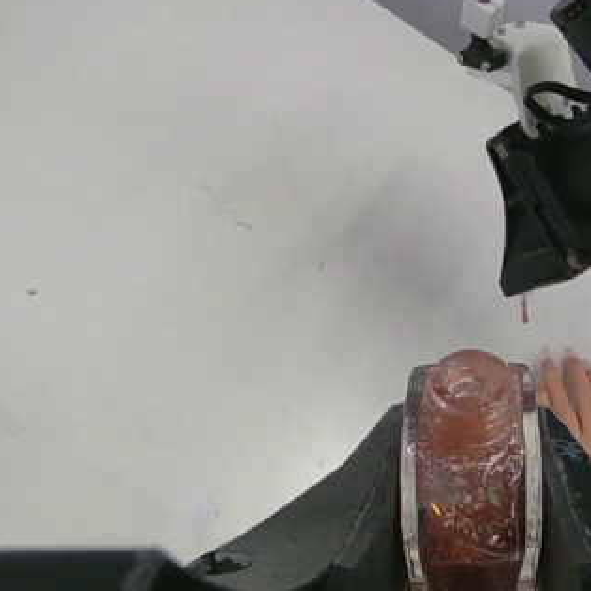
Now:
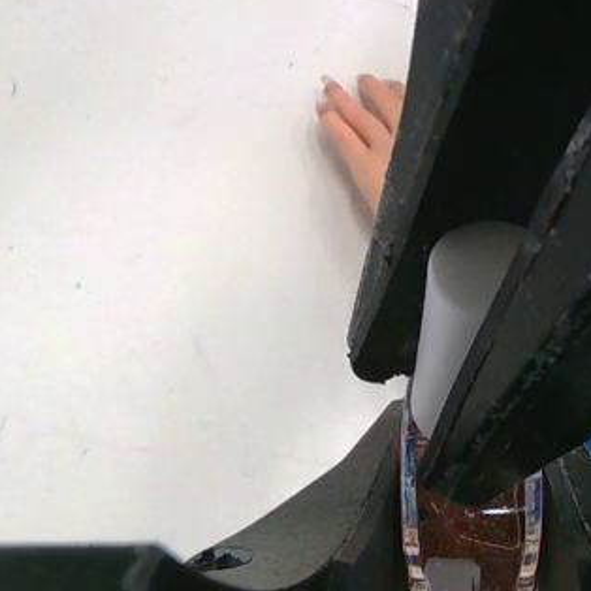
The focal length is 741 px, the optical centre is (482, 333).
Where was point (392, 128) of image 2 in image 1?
[583, 431]
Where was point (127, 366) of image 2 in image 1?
hidden
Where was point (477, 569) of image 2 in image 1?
moved
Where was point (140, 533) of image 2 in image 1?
out of view
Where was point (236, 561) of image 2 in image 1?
on the gripper
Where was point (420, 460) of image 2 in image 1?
on the gripper
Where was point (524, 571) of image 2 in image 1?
moved
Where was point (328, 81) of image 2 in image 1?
[547, 357]
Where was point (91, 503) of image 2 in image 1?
out of view
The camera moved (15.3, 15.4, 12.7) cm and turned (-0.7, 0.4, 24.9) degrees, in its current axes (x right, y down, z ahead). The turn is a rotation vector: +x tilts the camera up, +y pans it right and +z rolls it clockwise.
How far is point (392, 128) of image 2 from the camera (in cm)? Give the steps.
In image 1: (583, 431)
Lens distortion: small
With the camera's turn undone = (583, 431) rotated by (0.7, -0.4, -24.9) degrees = (608, 372)
Disparity in y = 372 - 128 = 244 px
Pixels from centre = 372 - 333 = 39 px
Depth = (focal length * move down - pixels from centre * move ahead) / disparity = (741 * 15.4 - 39 * 12.7) / 244 = (11411.4 - 495.3) / 244 = 10916.1 / 244 = 44.7 cm
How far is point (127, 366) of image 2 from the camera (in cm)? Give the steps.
In image 1: hidden, so can't triangulate
Depth by eye ~ 38.4 cm
